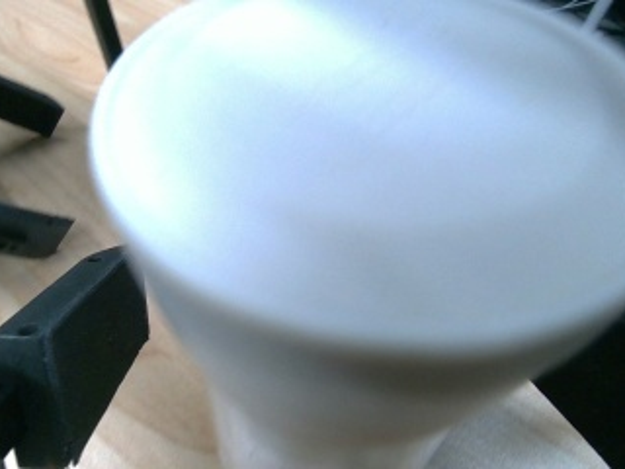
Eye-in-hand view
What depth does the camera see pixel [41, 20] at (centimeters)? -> 32.3 cm
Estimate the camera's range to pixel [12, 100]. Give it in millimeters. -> 210 mm
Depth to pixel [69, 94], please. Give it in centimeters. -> 26.7 cm
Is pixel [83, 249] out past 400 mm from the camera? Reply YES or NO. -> NO
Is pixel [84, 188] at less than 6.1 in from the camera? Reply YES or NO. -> NO
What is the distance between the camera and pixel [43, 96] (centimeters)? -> 22.0 cm
